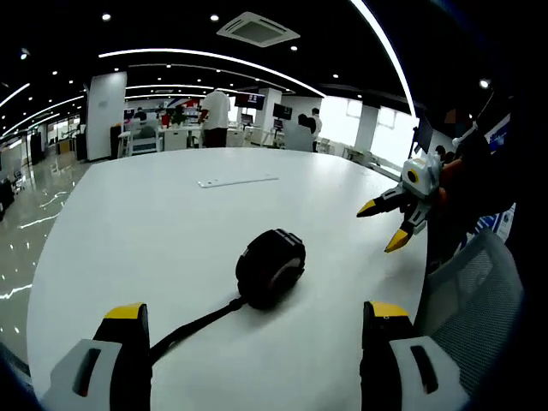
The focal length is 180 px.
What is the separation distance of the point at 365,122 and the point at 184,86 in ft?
21.66

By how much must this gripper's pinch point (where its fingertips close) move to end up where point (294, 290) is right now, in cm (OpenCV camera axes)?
(4.0, 4.5, 12.4)

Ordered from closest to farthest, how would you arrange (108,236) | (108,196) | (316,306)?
(316,306) < (108,236) < (108,196)

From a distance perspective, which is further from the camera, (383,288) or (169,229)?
(169,229)

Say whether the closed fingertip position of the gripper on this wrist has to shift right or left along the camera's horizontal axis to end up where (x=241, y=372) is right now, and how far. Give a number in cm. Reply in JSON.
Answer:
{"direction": "left", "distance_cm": 2.6}

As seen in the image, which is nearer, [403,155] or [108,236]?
[108,236]

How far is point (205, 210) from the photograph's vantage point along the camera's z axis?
0.39 m

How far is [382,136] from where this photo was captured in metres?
4.45

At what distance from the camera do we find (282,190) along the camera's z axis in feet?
1.86

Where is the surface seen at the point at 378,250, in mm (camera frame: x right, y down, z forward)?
(265, 76, 355)

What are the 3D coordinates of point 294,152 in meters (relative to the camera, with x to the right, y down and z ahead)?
(0.248, -0.517, 1.381)

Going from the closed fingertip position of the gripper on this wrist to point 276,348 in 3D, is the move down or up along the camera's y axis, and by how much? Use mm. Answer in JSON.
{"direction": "down", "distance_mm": 86}

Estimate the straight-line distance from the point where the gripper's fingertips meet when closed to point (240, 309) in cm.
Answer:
10.7

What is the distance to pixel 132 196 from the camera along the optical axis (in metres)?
0.39

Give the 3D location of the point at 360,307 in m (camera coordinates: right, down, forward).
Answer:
(0.142, 0.134, 0.218)

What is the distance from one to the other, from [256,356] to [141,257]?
0.719 feet

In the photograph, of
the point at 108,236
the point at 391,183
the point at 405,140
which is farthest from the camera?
the point at 405,140

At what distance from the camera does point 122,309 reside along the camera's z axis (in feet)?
0.22

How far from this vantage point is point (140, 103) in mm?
4577

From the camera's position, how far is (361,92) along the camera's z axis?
4.31 metres

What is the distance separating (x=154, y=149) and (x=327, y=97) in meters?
6.17

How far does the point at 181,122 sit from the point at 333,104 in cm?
530.5

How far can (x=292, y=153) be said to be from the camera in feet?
4.33

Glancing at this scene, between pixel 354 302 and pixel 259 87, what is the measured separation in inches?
315.10

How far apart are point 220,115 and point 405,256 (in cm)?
293.2

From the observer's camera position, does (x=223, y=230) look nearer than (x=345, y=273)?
No

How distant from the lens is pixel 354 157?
16.223ft
